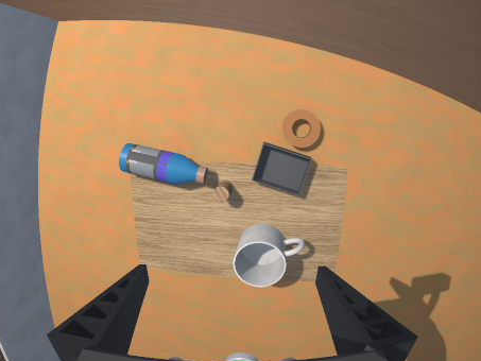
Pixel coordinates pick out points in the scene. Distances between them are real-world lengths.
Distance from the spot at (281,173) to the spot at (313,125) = 102 millimeters
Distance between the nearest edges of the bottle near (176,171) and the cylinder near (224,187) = 22 millimeters
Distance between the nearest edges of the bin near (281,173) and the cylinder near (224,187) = 40 millimeters
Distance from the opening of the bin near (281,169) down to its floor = 25 millimeters
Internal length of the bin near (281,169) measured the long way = 83 millimeters
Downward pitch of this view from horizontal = 75°
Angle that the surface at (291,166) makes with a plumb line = 90°
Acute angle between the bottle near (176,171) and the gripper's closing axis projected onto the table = 11°
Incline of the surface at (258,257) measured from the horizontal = 1°
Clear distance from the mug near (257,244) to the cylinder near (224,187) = 72 millimeters
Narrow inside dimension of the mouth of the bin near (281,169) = 63 millimeters
